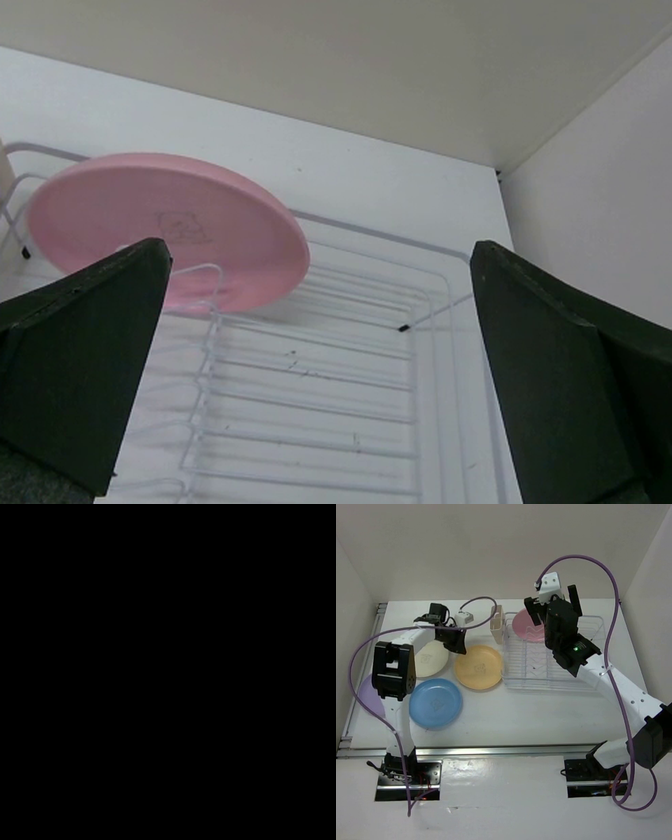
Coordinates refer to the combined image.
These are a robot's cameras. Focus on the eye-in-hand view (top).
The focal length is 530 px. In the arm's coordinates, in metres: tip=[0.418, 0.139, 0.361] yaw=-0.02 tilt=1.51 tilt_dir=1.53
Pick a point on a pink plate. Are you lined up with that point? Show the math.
Pink plate: pixel (165, 225)
Spot straight below the gripper: (176, 452)
Gap right in the picture ≈ -0.043 m
Gap up in the picture ≈ 0.122 m
Picture right, in the arm's axes = (cos(yaw), sin(yaw)) = (cos(-0.02), sin(-0.02)) = (1.000, -0.020)
Picture up, in the arm's axes = (-sin(yaw), cos(yaw)) = (0.020, 1.000)
Move = gap right × picture right + gap up × picture up = -0.043 × (1.000, -0.020) + 0.122 × (0.020, 1.000) = (-0.041, 0.123) m
Goal = tip + move = (0.418, 0.139) + (-0.041, 0.123) = (0.377, 0.262) m
Length of the move = √((-0.041)² + 0.123²) = 0.130 m
Lined up (within 0.02 m)? 0.130 ≥ 0.02, so no
